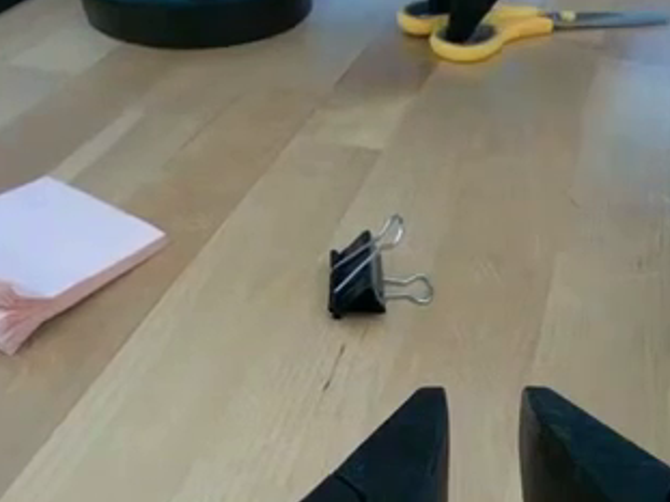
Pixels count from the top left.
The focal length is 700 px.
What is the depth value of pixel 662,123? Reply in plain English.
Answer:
It's 38.5 centimeters away.
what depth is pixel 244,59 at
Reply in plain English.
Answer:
Looks like 44.7 centimeters.
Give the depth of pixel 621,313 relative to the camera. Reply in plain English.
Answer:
I'd estimate 27.1 centimeters.
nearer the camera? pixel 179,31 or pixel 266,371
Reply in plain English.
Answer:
Looks like pixel 266,371.
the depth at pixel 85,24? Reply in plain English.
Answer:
It's 48.7 centimeters away.
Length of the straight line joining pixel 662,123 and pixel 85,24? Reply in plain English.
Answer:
My estimate is 37.1 centimeters.
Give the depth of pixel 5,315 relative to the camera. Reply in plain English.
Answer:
Looks like 25.7 centimeters.
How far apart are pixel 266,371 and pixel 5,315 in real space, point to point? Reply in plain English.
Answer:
The distance is about 9.3 centimeters.
